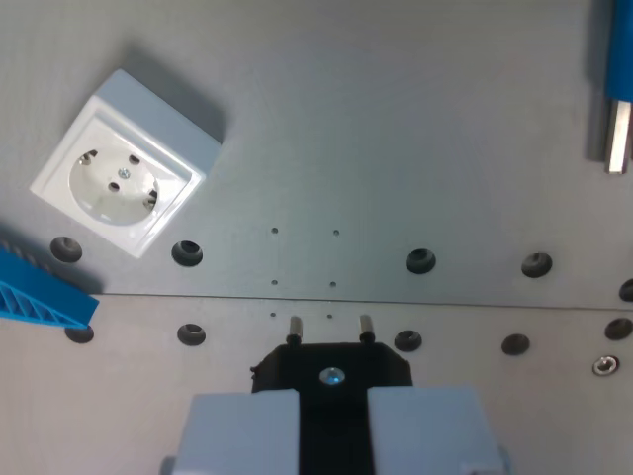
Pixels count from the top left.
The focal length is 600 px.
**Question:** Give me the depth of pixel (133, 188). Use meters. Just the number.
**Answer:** 0.300

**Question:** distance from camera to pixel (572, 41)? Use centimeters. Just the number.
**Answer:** 30.3

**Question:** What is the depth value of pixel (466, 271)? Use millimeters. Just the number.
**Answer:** 364

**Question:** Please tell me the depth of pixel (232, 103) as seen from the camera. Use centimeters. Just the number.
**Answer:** 31.4

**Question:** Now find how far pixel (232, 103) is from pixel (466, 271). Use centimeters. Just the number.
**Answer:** 16.8

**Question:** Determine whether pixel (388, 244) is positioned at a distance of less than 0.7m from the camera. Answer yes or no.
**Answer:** Yes.

